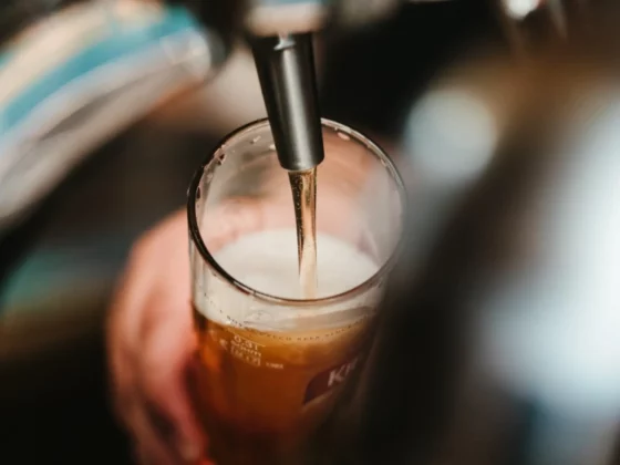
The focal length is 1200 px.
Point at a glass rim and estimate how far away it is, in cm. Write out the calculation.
Position in the image: (265, 295)
Endpoints: (189, 230), (404, 206)
Size in the image = sqrt((404 - 189)**2 + (230 - 206)**2) = 216 px
Real size ~ 7.3 cm
Distance from the camera = focal length * real size / size in the image = 1200 * 7.3 / 216 = 40.6 cm
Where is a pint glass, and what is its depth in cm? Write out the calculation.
Position in the image: (261, 286)
Endpoints: (248, 462), (324, 123)
Size in the image = sqrt((324 - 248)**2 + (462 - 123)**2) = 347 px
Real size ~ 12.3 cm
Distance from the camera = focal length * real size / size in the image = 1200 * 12.3 / 347 = 42.5 cm
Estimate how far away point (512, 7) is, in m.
0.599
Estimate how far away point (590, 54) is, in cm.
61.4
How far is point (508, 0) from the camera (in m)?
0.595
